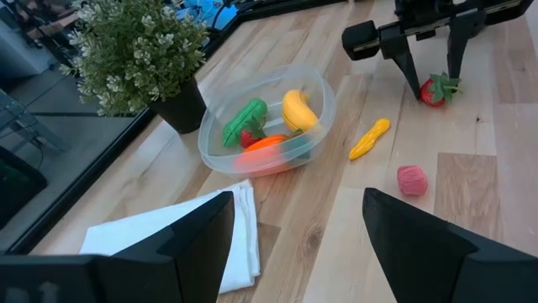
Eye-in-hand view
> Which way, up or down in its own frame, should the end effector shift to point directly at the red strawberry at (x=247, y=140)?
down
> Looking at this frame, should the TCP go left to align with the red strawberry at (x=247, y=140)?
yes
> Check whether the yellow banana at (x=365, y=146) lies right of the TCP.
yes
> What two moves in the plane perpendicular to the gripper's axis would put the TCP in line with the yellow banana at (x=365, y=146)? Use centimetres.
9.4 cm right; 4.0 cm down
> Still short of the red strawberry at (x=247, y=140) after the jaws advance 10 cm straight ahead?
yes
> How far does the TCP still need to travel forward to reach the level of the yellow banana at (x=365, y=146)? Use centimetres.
around 19.5 cm
